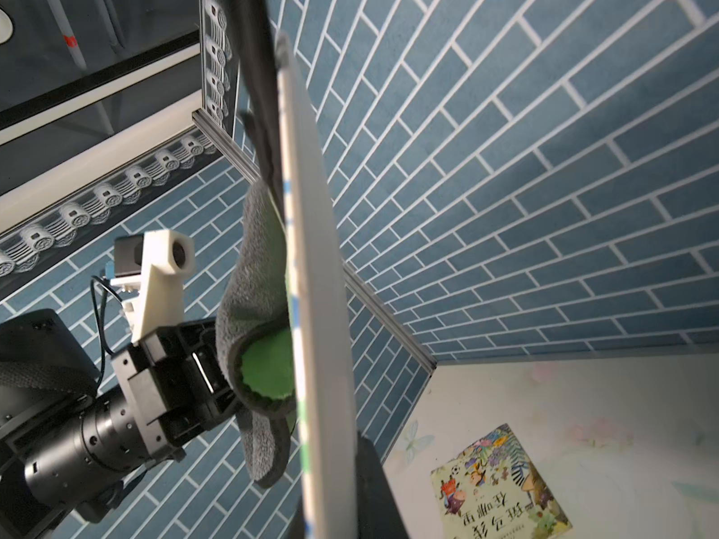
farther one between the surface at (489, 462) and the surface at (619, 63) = surface at (489, 462)
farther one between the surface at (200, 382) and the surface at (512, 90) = surface at (512, 90)
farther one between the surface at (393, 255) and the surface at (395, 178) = surface at (393, 255)
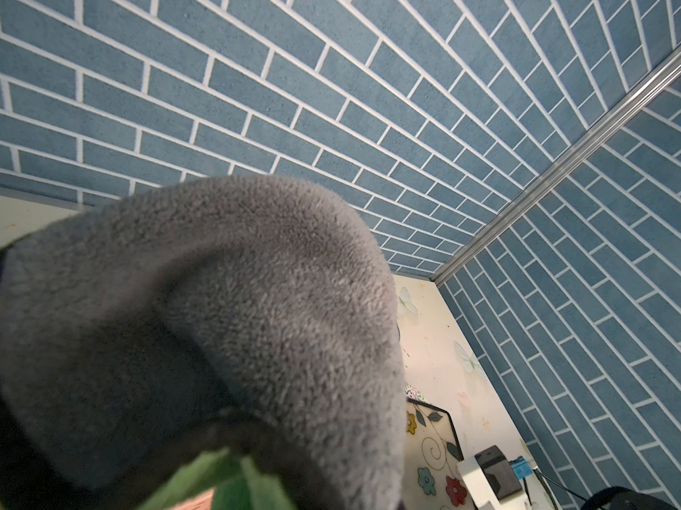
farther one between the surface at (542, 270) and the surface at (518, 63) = surface at (542, 270)
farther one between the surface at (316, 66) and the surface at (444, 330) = surface at (444, 330)
